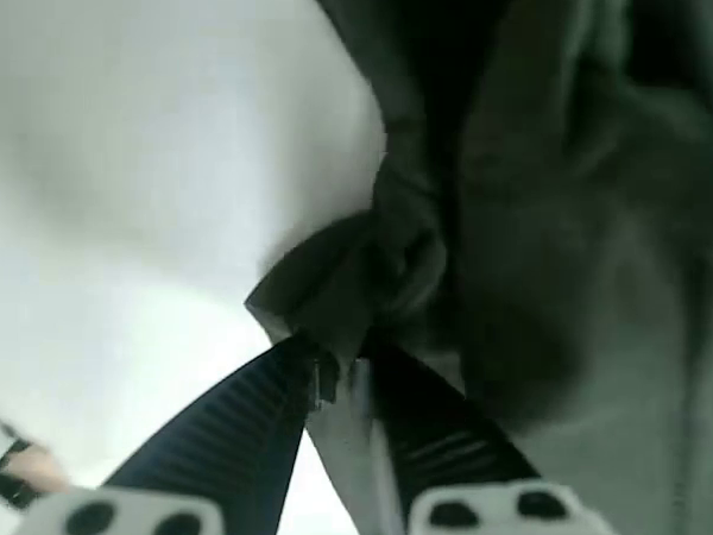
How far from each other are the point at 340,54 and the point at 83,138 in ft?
0.173

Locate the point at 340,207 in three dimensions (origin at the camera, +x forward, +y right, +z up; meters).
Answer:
(0.100, -0.003, 0.011)

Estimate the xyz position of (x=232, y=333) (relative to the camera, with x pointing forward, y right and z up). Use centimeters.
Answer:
(12.1, -2.8, -1.5)

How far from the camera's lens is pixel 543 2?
0.257ft

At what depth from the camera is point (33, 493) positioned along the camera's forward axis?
171 millimetres

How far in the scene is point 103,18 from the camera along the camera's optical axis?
3.56 inches

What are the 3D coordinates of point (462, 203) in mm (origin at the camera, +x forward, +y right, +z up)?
(98, 20, 12)

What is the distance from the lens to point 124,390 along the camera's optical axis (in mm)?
137

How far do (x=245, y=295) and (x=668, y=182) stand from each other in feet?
0.273

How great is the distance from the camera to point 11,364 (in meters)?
0.139

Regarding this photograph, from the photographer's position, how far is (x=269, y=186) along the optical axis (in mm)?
101

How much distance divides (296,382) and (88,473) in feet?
0.302

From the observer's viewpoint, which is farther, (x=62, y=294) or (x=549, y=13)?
(x=62, y=294)

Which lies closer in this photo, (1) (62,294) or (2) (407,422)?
(2) (407,422)

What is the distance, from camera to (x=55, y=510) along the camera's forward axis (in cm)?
7.2

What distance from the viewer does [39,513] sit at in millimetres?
71

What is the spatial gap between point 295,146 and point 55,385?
96 millimetres

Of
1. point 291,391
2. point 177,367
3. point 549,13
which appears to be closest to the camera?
point 549,13

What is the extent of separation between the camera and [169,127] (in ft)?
0.324

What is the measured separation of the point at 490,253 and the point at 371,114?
0.034 meters

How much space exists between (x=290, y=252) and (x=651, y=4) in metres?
0.073

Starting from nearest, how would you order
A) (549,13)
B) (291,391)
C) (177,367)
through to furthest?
(549,13)
(291,391)
(177,367)
